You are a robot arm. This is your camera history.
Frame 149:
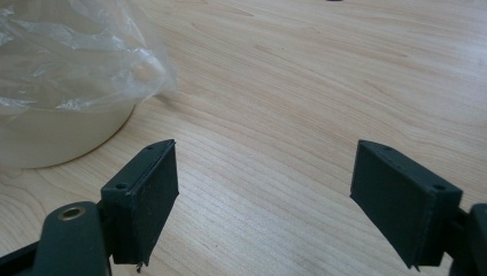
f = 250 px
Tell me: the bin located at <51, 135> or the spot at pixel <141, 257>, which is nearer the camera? spot at pixel <141, 257>
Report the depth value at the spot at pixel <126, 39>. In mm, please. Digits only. 184
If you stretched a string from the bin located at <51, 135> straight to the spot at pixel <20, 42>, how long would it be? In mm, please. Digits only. 62
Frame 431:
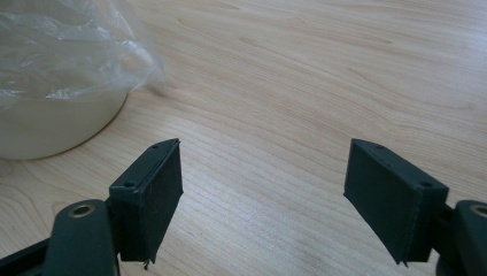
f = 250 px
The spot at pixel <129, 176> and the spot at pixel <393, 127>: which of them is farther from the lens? spot at pixel <393, 127>
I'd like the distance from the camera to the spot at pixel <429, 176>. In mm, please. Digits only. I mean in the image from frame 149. 71
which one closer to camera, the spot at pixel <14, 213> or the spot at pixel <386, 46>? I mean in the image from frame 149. spot at pixel <14, 213>
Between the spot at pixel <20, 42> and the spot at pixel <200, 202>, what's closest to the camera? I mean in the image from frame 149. spot at pixel <20, 42>
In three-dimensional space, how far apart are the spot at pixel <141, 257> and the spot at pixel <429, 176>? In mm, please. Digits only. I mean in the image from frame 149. 85
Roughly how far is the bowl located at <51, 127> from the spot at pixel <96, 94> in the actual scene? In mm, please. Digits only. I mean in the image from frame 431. 42
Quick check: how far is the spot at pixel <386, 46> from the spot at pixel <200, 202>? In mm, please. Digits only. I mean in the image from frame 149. 236
